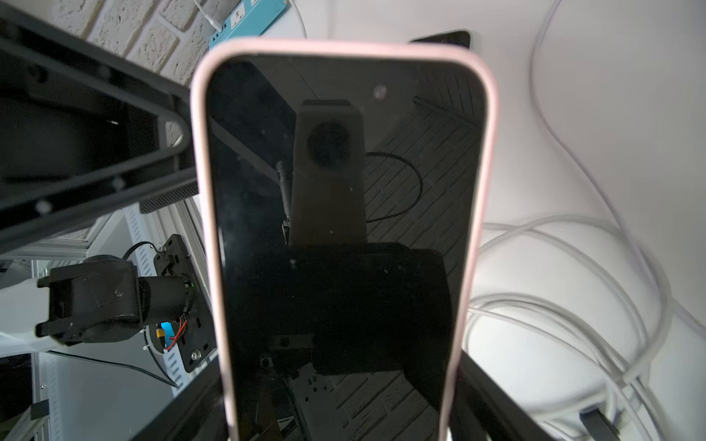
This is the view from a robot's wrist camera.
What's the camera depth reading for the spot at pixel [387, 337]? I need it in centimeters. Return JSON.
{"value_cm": 7.7}
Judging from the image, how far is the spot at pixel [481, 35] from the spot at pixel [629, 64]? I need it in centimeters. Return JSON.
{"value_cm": 12.6}
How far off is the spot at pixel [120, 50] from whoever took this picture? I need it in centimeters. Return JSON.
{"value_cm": 39.2}
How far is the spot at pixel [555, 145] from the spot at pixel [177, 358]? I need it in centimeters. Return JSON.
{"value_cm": 53.4}
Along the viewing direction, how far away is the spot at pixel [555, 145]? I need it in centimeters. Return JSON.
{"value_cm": 22.2}
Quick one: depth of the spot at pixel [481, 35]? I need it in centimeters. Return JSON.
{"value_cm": 26.7}
